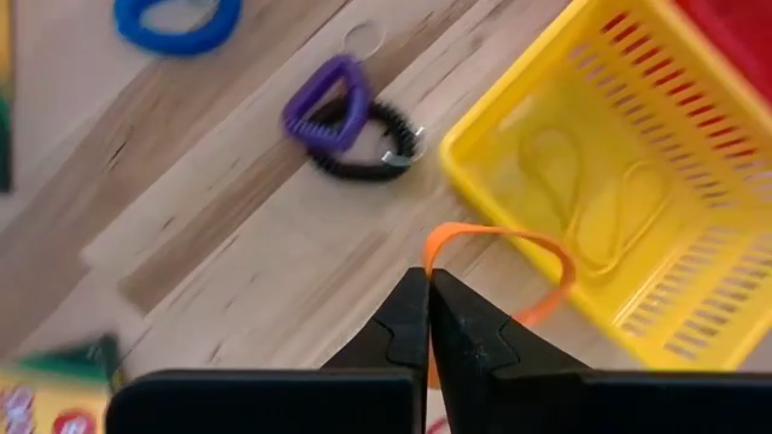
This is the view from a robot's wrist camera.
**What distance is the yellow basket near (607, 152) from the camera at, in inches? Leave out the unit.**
8.3

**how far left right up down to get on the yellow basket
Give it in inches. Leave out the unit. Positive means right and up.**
(4.3, 0.7)

